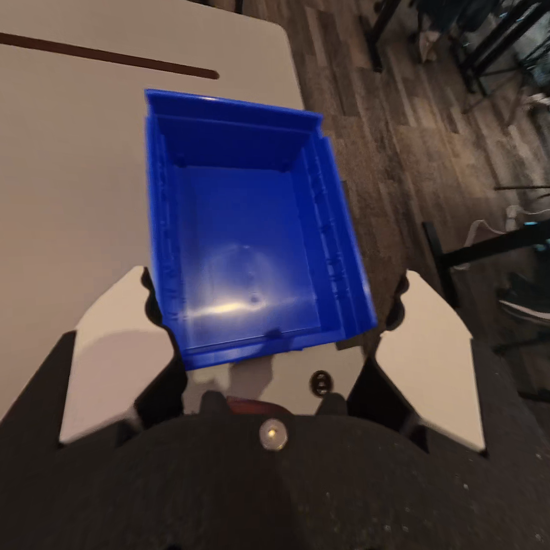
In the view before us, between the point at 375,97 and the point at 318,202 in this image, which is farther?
the point at 375,97

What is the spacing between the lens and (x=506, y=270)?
161.1 cm

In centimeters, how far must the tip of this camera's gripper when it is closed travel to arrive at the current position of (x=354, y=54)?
239.8

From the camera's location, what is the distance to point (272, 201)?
0.37 metres

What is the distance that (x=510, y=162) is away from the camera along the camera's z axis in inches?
78.26

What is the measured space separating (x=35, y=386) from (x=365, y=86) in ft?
7.49

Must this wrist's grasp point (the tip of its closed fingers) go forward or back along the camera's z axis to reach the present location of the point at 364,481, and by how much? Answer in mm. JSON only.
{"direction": "back", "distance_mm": 101}

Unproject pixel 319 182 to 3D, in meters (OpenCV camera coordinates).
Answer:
(0.061, -0.128, 0.317)

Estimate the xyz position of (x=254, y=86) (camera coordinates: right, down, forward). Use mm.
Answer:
(-38, -344, 421)

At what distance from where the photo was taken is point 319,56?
5.383 feet

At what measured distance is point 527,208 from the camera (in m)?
1.89

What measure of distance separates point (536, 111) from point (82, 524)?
13.044ft

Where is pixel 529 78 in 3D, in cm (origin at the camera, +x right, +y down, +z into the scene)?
(260.1, -201.0, 235.5)

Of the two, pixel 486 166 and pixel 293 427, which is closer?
pixel 293 427

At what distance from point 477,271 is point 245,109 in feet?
6.13

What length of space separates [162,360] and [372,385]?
6.3 centimetres

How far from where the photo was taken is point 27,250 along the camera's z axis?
0.865 ft

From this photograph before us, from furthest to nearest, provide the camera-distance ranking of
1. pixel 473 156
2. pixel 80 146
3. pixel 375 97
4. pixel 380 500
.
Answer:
1. pixel 473 156
2. pixel 375 97
3. pixel 80 146
4. pixel 380 500

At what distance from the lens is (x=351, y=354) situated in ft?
1.12

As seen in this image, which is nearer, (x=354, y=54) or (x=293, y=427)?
(x=293, y=427)

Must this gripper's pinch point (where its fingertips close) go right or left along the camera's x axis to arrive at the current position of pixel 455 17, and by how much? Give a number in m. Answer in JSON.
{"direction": "right", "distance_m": 1.403}

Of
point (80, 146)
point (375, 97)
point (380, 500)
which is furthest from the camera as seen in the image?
point (375, 97)

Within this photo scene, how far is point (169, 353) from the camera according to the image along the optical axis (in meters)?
0.07

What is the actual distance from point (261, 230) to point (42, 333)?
0.934ft

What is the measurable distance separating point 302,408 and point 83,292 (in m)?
0.30

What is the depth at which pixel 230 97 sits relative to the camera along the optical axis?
1.309 feet

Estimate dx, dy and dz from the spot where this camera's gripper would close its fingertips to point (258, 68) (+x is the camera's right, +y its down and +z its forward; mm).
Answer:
(-32, -380, 290)
